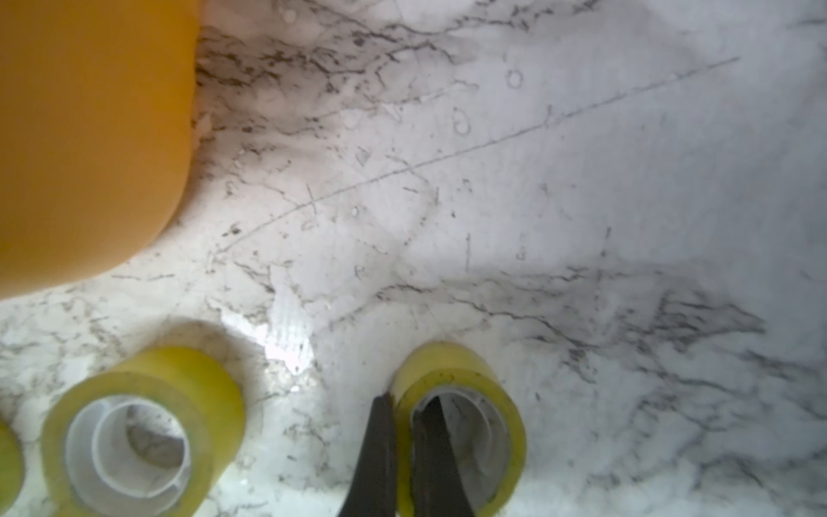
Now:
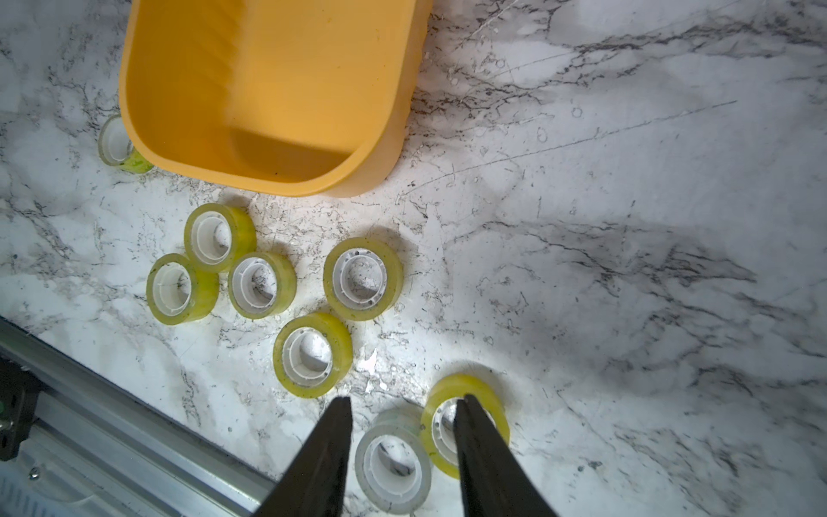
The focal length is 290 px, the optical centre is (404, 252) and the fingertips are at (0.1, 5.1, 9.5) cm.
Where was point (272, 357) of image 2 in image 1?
out of view
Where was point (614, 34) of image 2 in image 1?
out of view
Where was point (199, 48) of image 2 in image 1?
out of view
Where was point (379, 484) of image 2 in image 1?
out of view
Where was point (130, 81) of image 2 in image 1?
out of view
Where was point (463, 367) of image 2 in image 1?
out of view
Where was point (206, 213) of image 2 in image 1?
out of view
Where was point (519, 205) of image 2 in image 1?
[435, 252]
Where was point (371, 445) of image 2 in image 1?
out of view
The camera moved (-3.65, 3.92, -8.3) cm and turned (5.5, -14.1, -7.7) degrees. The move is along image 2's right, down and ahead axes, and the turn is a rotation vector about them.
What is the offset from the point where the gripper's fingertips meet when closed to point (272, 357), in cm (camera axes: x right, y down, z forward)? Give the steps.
Match in image 1: out of view, so can't triangulate
Estimated depth ≈ 19.0 cm
Right of the camera ≈ -8.6 cm
Down from the camera ≈ 6.4 cm
From the fingertips = (right, down, depth) - fingertips = (-8.6, 6.4, 19.0) - (0.1, 5.1, 9.5) = (-8.7, 1.3, 9.5) cm
Would closing now pinch that exact spot? no
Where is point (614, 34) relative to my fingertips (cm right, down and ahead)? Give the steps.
Match in image 1: out of view, so can't triangulate
Estimated depth ≈ 16.8 cm
Right of the camera ≈ 12.3 cm
Down from the camera ≈ -11.8 cm
From the fingertips = (right, down, depth) - fingertips = (12.3, -11.8, 16.8) - (0.1, 5.1, 9.5) = (12.2, -16.9, 7.3) cm
Would closing now pinch that exact spot? no
